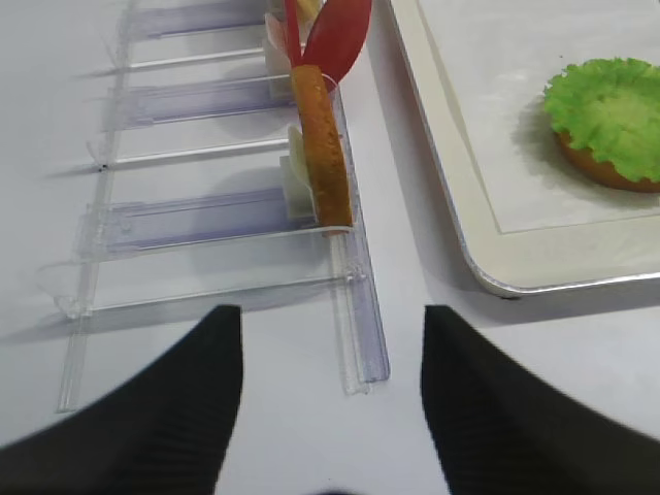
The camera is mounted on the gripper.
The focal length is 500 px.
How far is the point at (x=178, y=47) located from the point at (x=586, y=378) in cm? 40.0 centimeters
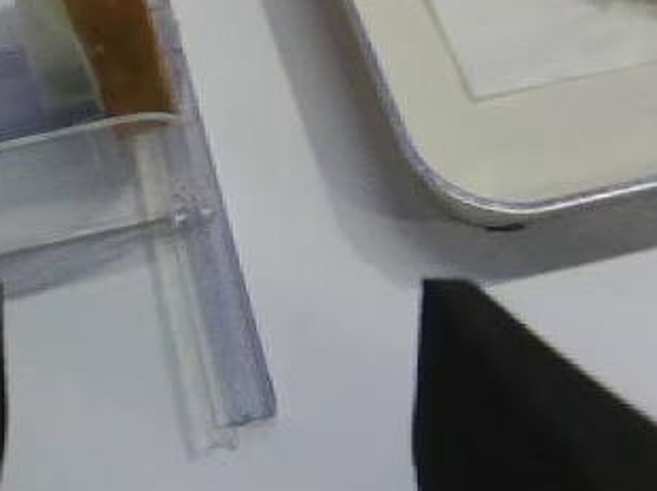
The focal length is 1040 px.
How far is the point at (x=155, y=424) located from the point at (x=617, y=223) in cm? 14.5 centimeters
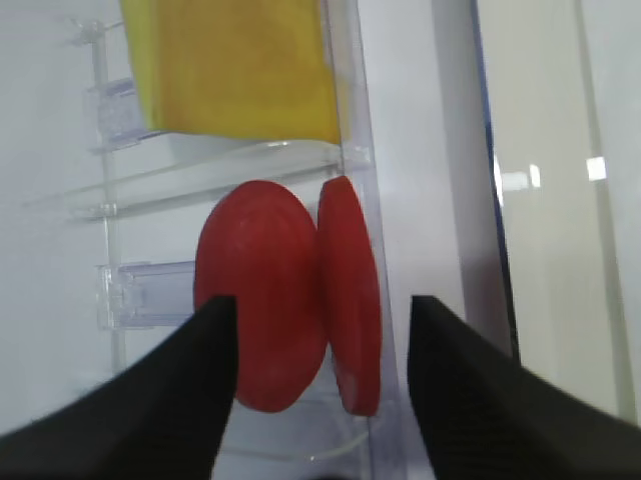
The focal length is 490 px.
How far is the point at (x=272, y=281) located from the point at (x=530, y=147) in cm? 10.9 centimeters
